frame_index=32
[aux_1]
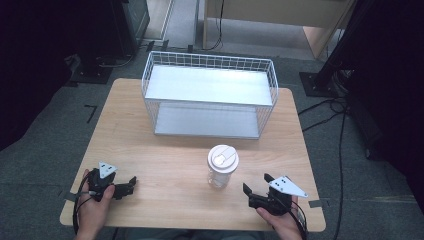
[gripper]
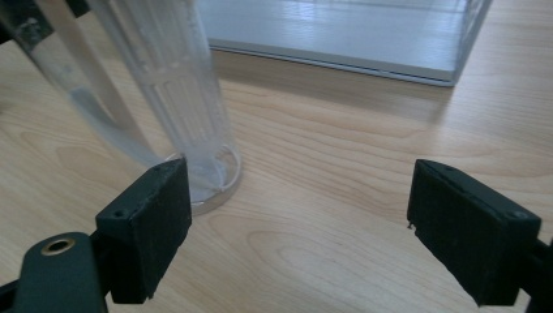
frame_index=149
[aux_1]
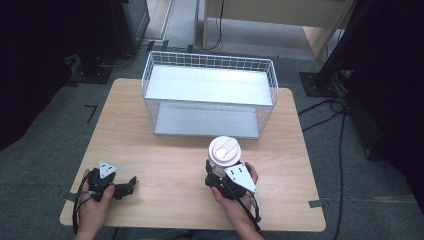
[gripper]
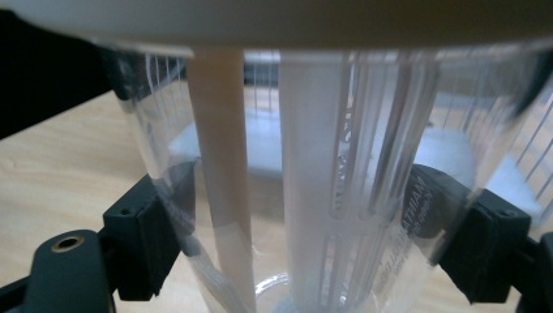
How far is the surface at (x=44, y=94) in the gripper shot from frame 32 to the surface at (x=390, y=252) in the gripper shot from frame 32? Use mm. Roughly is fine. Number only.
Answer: 387
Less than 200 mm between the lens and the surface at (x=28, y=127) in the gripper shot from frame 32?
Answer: no
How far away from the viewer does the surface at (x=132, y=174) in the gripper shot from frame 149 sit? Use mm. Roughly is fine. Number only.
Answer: 312
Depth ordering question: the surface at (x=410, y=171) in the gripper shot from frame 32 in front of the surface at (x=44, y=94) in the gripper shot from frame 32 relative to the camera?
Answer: yes
